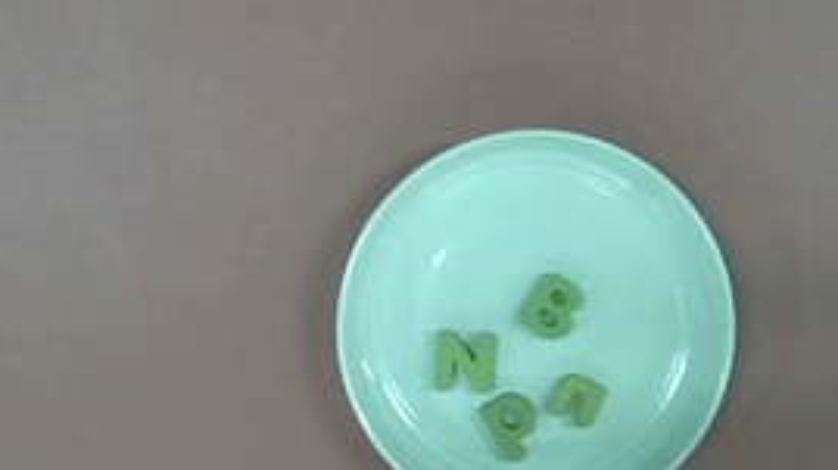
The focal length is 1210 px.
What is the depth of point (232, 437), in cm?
63.0
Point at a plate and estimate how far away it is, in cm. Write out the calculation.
Position in the image: (537, 244)
Edge pixels: (338, 328), (733, 328)
Size in pixels = 733 - 338 = 395 px
Real size: about 20.0 cm
Depth = focal length * real size / size in pixels = 1210 * 20.0 / 395 = 61.3 cm
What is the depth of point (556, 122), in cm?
63.3
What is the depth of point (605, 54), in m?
0.633
